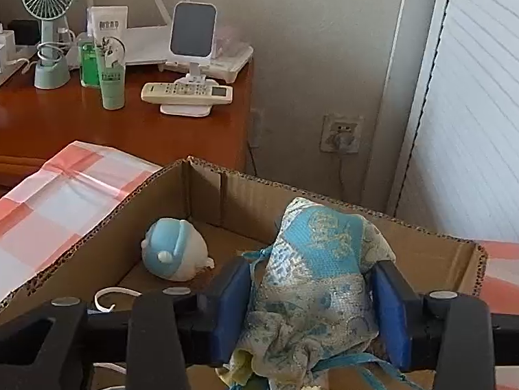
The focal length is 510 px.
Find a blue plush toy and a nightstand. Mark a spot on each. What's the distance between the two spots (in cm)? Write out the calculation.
Blue plush toy: pixel (175, 252), depth ≈ 34.8 cm
Nightstand: pixel (7, 131), depth ≈ 64.3 cm
Gap across the image ≈ 35.6 cm
Depth gap = 64.3 - 34.8 = 29.5 cm
Total distance = √(gap across the image² + depth gap²) = √(35.6² + 29.5²) = 46.2 cm
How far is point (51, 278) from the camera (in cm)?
29.0
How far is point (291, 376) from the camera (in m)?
0.12
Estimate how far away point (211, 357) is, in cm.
9.8
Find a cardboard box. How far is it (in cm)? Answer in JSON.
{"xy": [235, 212], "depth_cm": 42.2}
